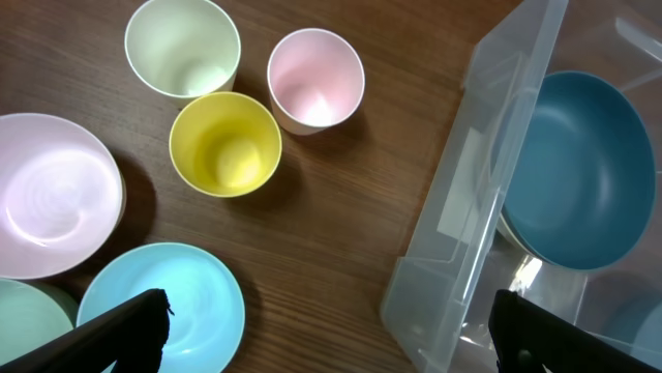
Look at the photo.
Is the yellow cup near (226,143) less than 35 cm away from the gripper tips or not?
yes
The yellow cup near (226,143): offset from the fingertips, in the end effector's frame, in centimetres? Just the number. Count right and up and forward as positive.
-9.9, -3.0, 23.0
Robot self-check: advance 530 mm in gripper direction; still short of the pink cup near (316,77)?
no
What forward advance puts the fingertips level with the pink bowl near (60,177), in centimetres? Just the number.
18.6
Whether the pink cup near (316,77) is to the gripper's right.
no
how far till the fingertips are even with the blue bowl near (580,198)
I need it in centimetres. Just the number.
26.8
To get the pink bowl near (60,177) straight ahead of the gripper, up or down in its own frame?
down
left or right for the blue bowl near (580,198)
right
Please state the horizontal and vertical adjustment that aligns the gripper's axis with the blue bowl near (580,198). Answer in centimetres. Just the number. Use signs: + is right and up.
28.6, -10.8
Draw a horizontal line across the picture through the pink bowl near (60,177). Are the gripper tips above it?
no
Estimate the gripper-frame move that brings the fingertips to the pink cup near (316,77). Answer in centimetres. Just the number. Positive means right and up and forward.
-1.5, 2.5, 26.6
